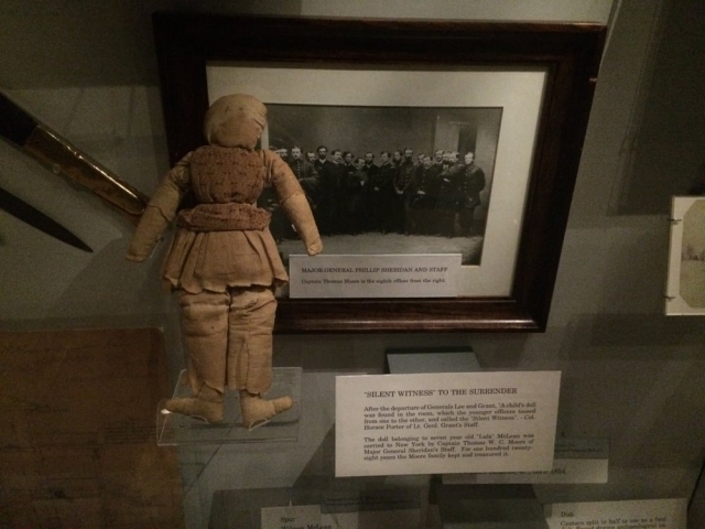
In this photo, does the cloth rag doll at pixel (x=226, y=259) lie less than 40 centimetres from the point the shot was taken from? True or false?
False.
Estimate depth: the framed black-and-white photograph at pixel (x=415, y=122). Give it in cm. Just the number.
68.2
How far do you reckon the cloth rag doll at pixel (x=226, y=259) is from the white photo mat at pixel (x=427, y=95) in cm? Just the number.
23.6
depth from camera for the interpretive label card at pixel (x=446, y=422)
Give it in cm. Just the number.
71.0
